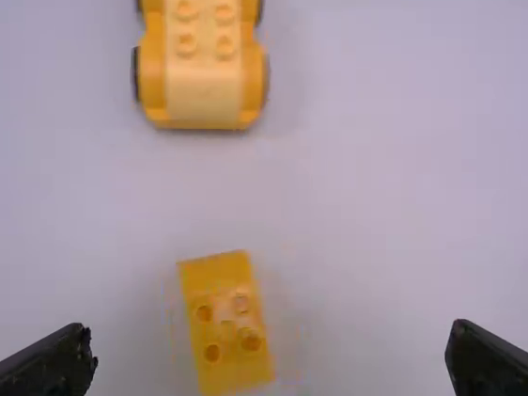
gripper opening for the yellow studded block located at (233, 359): 3.1 centimeters
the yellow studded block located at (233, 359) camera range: 15.2 centimeters
